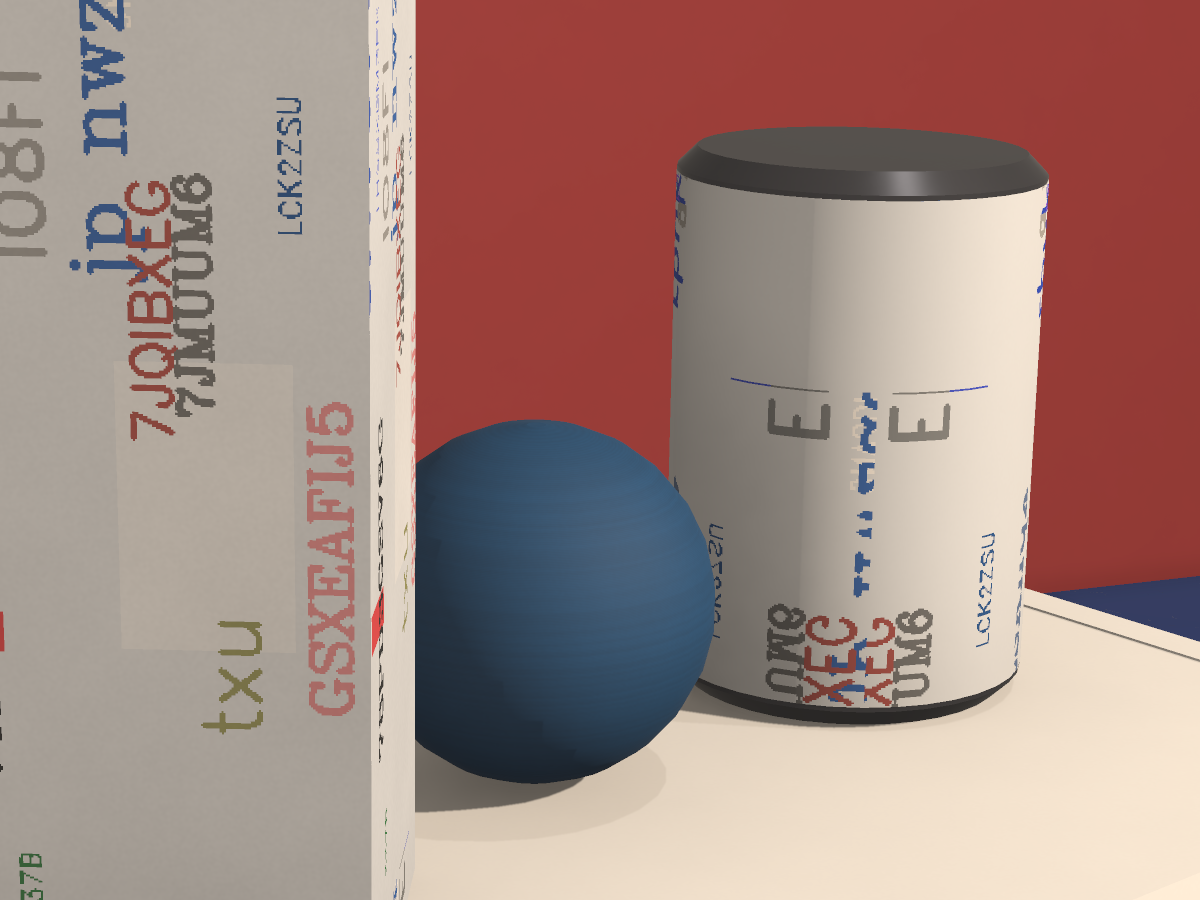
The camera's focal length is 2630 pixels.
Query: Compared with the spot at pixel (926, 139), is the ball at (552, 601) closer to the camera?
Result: Yes
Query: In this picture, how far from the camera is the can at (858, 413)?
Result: 50.0 cm
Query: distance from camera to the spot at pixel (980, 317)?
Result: 50.2 cm
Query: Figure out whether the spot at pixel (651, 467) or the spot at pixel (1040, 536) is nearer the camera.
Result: The spot at pixel (651, 467)
